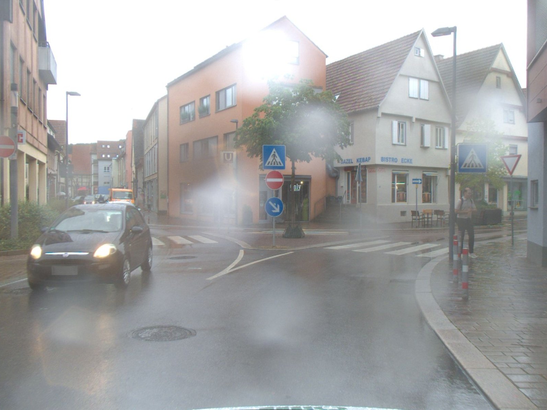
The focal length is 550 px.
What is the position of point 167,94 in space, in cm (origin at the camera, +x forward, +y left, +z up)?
(4547, 871, 869)

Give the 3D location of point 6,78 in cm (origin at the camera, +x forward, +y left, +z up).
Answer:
(1771, 858, 389)

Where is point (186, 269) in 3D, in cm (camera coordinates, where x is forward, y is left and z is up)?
(1255, 197, -140)

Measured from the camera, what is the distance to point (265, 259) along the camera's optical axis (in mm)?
14302

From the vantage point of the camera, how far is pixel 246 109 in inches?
1312

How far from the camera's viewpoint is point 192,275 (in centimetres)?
1142

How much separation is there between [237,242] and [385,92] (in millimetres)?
17867

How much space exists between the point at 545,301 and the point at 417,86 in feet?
92.1

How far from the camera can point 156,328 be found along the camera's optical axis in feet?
22.4

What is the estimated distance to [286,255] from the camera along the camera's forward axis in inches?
601

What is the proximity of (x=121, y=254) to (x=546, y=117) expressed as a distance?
10.00m

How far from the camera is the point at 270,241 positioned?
19.6 m

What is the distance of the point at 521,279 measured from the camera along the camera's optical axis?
428 inches

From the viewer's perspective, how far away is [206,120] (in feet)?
126

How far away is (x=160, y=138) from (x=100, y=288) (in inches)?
1639

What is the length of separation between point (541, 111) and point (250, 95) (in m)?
23.0

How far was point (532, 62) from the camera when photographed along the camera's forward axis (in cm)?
1312

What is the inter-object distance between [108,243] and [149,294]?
3.74 ft

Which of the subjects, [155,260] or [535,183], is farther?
[535,183]

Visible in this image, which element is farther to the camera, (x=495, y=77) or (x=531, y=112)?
(x=495, y=77)

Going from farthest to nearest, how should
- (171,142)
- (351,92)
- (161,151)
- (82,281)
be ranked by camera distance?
(161,151) > (171,142) > (351,92) > (82,281)

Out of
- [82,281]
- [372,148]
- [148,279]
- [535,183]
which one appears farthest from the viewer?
[372,148]

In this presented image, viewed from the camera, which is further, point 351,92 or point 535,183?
point 351,92
